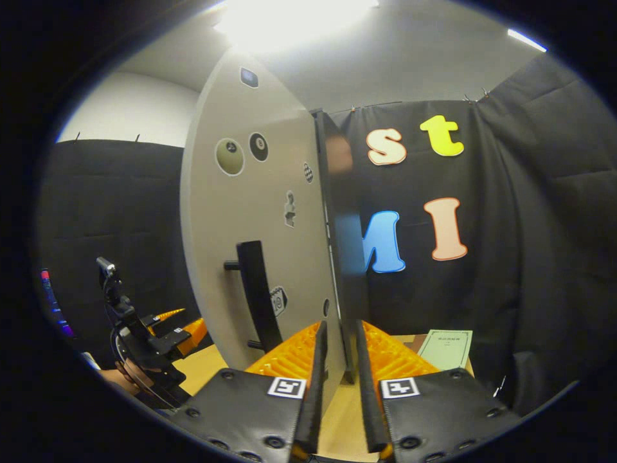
Estimate how far from the lens the green booklet near (447, 348) is. Report lengths in mm. Answer in JSON.
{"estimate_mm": 416}
Q: distance between the green booklet near (447, 348) and point (197, 294) in mm? Answer in JSON.
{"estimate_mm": 670}
What depth does the camera see point (296, 181) at in mm? Answer in JSON.
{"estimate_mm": 320}
Let me know the depth of point (378, 300). Report lengths in mm. Answer in JSON.
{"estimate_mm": 790}
Roughly how far is point (296, 181) from point (432, 321) in the actual scene in mm? Answer in JSON.
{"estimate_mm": 836}
What's the as-the-crow-flies distance from point (378, 300) to point (475, 175) in mm? Answer in JSON.
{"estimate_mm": 766}
what depth is point (215, 337) at
Report lengths in mm. Answer in JSON.
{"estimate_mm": 132}
So how far is point (215, 337) from point (469, 122) in mm? Answer in JSON.
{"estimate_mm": 1217}
